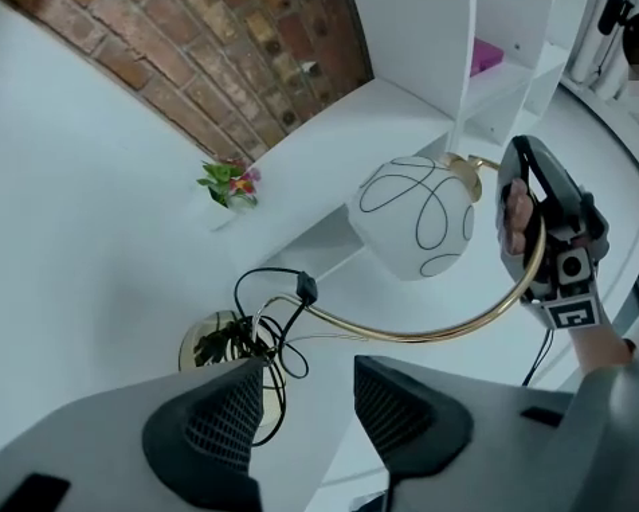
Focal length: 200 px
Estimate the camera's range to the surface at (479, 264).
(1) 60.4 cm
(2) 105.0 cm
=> (1)
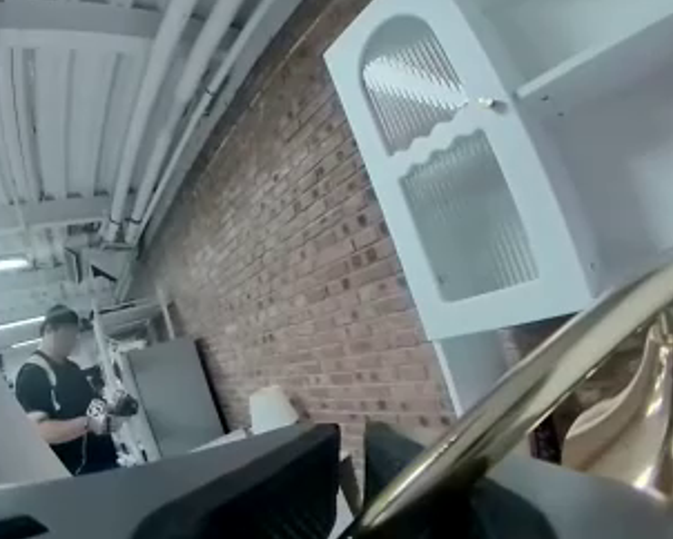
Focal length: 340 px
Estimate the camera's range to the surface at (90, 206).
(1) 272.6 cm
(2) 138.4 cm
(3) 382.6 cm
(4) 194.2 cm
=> (1)
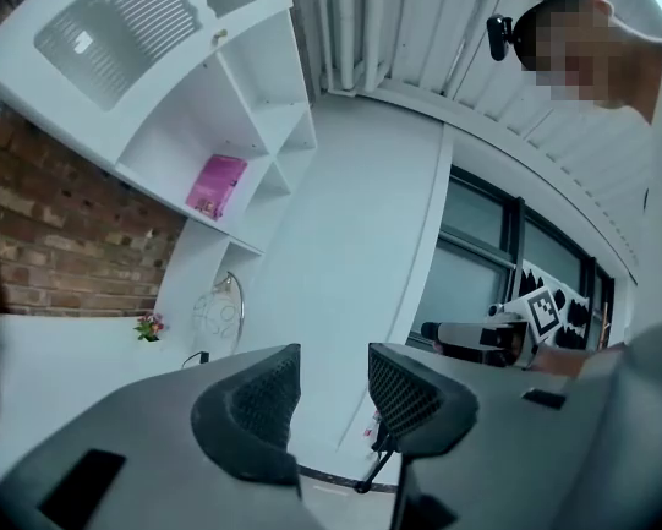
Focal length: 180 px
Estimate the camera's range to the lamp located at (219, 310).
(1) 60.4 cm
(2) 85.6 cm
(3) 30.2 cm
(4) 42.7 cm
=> (4)
